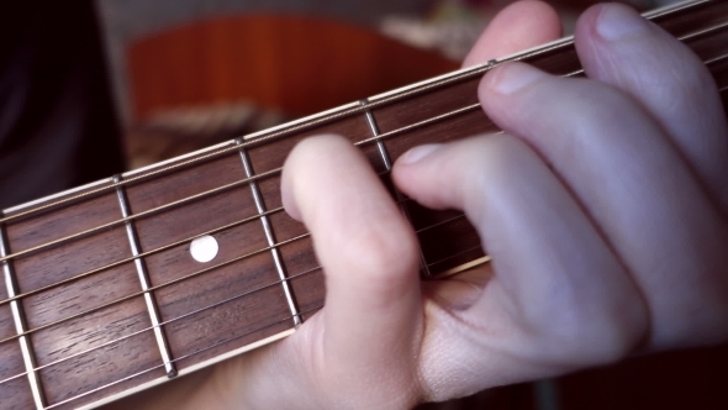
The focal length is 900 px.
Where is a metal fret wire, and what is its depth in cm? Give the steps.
Location: (146, 282)
Edge pixels: (116, 178), (170, 376)
Size in pixels = sqrt((170 - 116)**2 + (376 - 178)**2) = 205 px
Real size ~ 5.1 cm
Distance = focal length * real size / size in pixels = 900 * 5.1 / 205 = 22.4 cm
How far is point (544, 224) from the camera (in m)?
0.195
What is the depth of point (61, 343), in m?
0.221
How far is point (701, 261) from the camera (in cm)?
20.6
